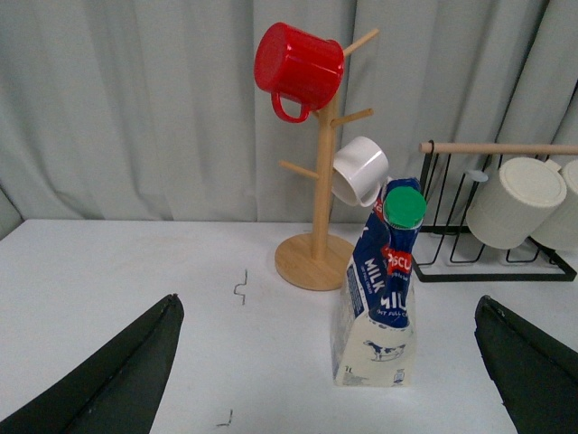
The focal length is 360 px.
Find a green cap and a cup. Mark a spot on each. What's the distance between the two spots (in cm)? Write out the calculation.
Green cap: at (404, 201), depth ≈ 27.0 cm
Cup: at (298, 68), depth ≈ 34.7 cm
Gap across the image ≈ 15.4 cm
Depth gap = 34.7 - 27.0 = 7.7 cm
Straight-line distance = √(gap across the image² + depth gap²) = √(15.4² + 7.7²) = 17.2 cm
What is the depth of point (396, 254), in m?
0.278
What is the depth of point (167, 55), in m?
0.454
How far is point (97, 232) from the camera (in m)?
0.594
